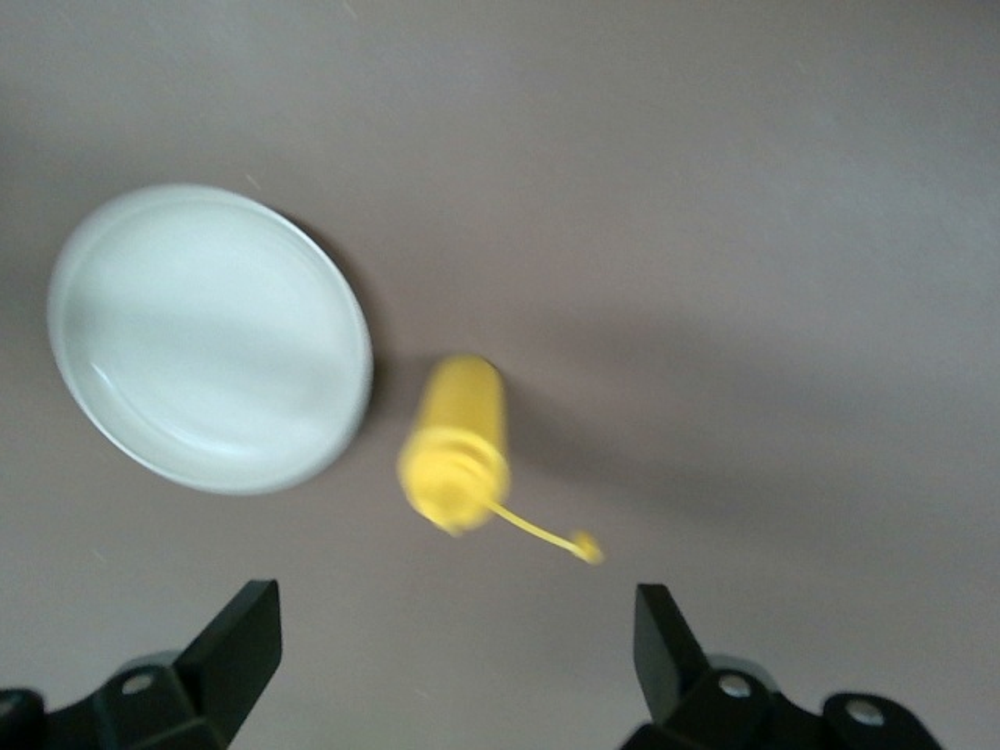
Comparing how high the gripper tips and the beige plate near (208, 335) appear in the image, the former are lower.
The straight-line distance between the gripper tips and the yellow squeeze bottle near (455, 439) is 14.6 centimetres.
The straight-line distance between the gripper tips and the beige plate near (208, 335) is 30.8 centimetres.
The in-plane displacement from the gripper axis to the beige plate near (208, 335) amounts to 18.1 centimetres to the left and 6.0 centimetres up.
